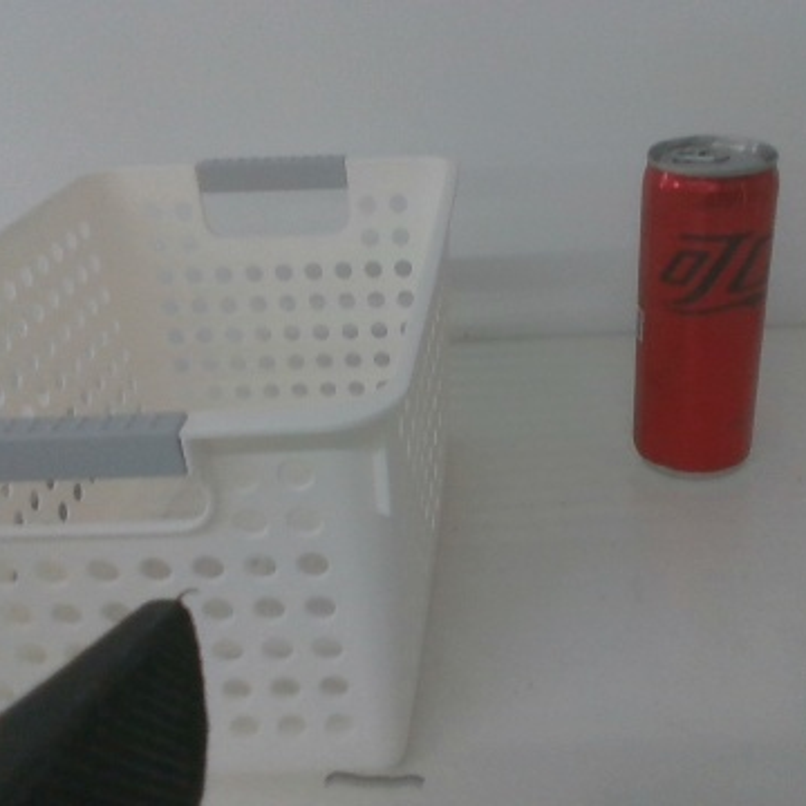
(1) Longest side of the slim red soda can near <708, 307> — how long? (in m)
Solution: 0.151 m.
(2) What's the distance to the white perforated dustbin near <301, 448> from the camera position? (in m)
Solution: 0.249 m.
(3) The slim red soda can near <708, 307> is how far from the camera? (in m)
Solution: 0.431 m.
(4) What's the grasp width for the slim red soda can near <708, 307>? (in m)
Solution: 0.054 m.
